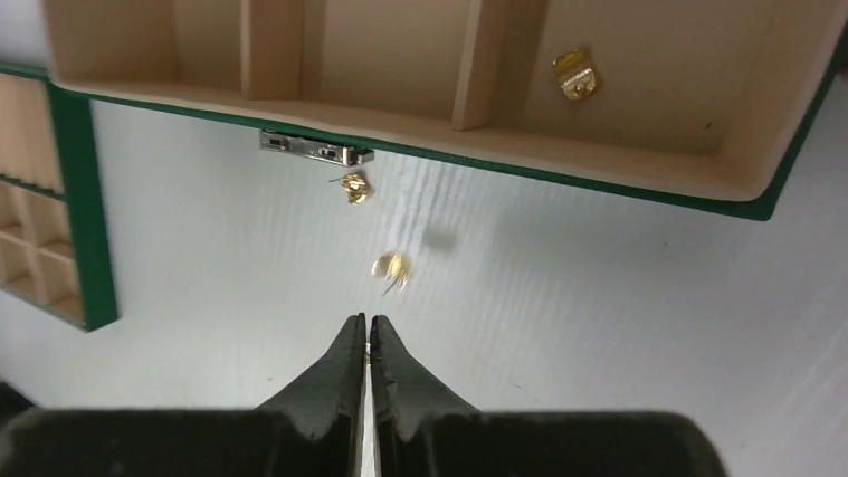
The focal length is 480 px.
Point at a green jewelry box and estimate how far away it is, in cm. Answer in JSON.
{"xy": [418, 78], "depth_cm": 17.2}
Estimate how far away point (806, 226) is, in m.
0.137
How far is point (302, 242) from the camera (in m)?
0.228
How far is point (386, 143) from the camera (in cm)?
12.9
